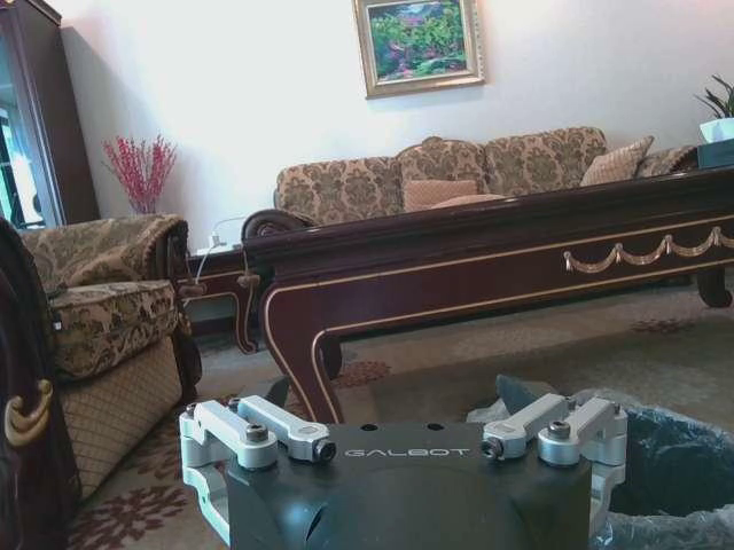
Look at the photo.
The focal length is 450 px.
point (309,69) depth value - 2.87 m.
closer to viewer point (320,193) vs point (701,71) - Point (320,193).
point (656,374) distance from lens - 1.19 m.
distance point (471,33) to point (701,71) - 1.61 m.
range point (84,54) to point (656,374) - 3.38 m.
Euclidean point (202,91)–point (309,69) - 0.69 m.
point (202,91) camera range - 2.83 m.
point (471,33) range from camera - 2.92 m.
